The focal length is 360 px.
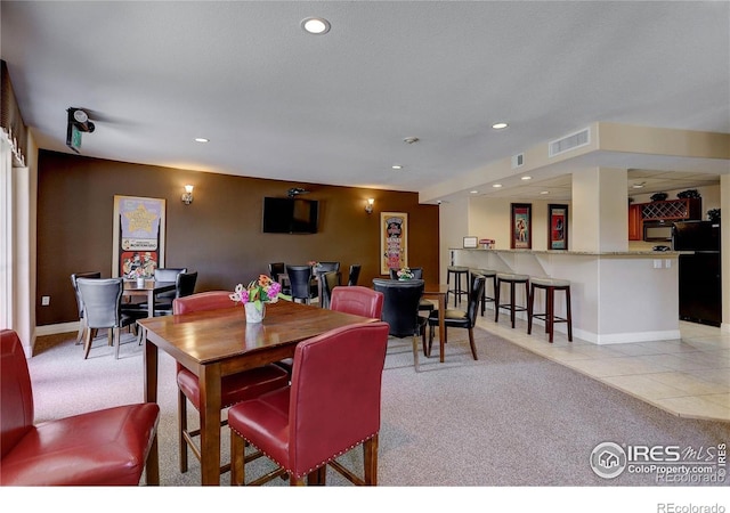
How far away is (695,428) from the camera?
2352 millimetres

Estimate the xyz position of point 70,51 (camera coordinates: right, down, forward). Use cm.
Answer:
(-194, -135, 235)

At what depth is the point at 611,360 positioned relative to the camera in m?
3.70

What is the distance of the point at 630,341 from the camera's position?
441cm

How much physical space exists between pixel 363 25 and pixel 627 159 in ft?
11.6

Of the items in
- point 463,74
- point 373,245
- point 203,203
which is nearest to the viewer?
point 463,74

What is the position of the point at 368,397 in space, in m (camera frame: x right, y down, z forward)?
(0.02, 0.61, 1.54)

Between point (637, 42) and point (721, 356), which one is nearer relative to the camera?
point (637, 42)

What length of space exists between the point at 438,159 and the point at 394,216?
9.46ft

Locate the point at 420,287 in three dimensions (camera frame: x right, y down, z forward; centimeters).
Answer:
(52, 30, 337)

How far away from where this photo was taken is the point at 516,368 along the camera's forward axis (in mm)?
3490

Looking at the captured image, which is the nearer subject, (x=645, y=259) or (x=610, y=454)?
(x=610, y=454)

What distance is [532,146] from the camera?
14.5 ft

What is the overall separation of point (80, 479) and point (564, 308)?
5224mm

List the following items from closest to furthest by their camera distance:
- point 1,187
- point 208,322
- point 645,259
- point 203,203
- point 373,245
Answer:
point 208,322 → point 1,187 → point 645,259 → point 203,203 → point 373,245

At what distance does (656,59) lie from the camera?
2441 mm

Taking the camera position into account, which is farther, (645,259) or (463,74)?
(645,259)

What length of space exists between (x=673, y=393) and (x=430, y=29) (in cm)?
330

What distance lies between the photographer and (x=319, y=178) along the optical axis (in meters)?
6.58

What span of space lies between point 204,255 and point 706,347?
7.09 metres

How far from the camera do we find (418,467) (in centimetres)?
194

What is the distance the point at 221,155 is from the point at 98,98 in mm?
1925

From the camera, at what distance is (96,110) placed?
3.34 m
